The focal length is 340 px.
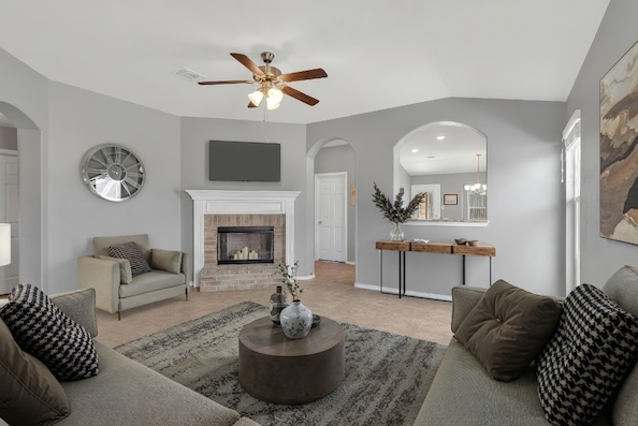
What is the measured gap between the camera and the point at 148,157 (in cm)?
460

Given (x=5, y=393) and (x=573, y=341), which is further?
(x=573, y=341)

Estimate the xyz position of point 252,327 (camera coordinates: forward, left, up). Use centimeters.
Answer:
(240, 47, -81)

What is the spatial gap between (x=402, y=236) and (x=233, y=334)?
2451mm

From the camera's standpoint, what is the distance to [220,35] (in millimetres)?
2781

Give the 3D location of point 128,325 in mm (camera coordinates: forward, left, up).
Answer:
(3340, 1881, -1111)

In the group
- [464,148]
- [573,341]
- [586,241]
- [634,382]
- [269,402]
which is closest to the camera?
[634,382]

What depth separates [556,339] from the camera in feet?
4.80

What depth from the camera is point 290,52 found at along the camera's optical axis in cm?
305

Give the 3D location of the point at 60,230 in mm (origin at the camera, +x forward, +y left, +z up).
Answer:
(3763, 2889, -192)

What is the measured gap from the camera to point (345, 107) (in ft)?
15.3

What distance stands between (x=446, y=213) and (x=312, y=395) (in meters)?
7.61

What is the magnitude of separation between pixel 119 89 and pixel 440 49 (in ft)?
11.6

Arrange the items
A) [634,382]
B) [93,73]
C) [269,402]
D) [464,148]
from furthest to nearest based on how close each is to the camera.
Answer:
[464,148], [93,73], [269,402], [634,382]

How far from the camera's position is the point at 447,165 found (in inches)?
330

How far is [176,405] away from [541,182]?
4.13m

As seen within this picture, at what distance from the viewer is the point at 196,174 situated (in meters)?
5.04

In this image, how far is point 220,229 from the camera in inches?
202

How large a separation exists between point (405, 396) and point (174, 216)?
158 inches

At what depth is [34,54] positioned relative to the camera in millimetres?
3042

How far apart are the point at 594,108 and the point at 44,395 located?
3565 millimetres

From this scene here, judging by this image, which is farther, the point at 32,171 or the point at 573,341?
the point at 32,171

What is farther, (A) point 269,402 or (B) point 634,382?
(A) point 269,402
